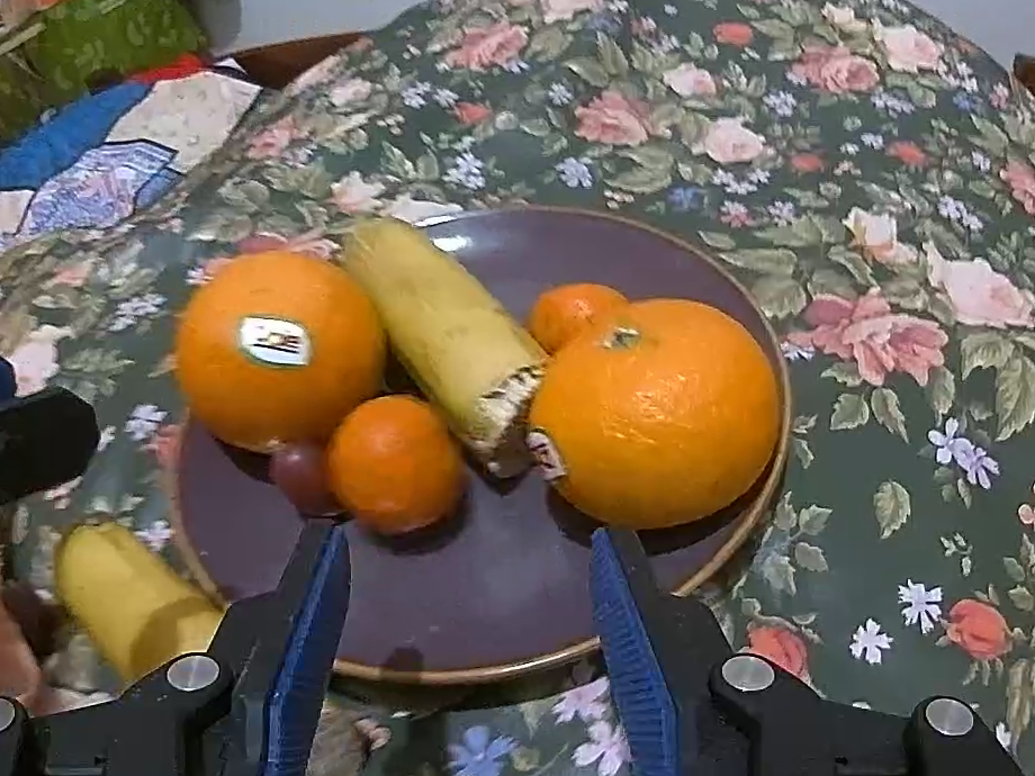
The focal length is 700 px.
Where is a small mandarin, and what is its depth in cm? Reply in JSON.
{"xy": [395, 463], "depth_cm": 18.2}
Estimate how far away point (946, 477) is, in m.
0.174
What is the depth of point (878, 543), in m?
0.164
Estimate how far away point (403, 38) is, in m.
0.542
